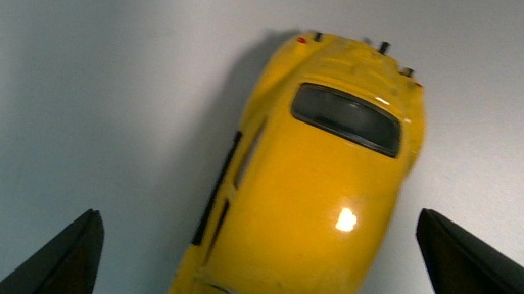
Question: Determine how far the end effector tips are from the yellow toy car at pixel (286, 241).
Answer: 1.5cm.

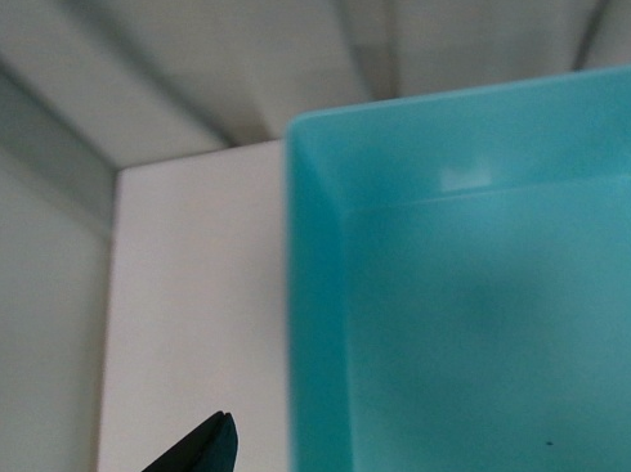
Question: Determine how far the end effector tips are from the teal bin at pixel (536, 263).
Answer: 27.2cm.

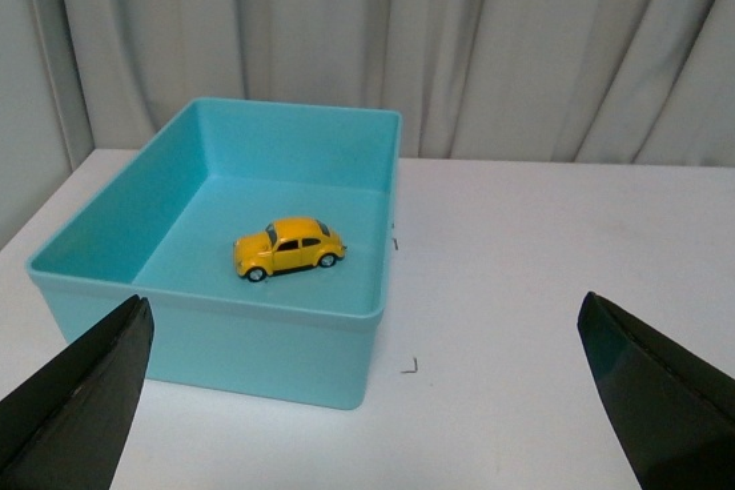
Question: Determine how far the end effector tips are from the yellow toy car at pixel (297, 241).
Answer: 37.2cm.

